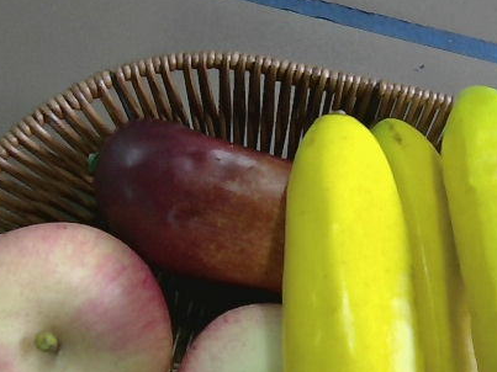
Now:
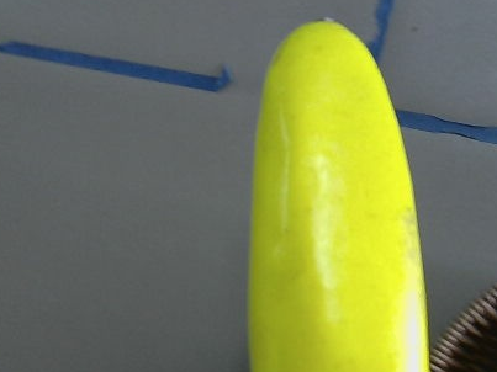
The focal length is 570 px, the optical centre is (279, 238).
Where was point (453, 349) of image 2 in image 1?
out of view
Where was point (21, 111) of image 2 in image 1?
out of view
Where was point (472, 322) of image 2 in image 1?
[19, 143]
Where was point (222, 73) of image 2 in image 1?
out of view
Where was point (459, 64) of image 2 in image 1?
out of view
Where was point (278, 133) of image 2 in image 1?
moved
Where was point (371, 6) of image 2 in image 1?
out of view
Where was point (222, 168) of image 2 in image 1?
out of view
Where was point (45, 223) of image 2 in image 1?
out of view
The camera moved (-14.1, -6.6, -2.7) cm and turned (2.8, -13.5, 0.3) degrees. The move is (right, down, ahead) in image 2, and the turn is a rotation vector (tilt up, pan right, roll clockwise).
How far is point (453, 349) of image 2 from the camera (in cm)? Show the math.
In image 1: out of view, so can't triangulate
Depth by eye ≈ 27.4 cm
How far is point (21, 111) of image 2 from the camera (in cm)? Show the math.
In image 1: out of view, so can't triangulate
Depth by eye ≈ 39.8 cm
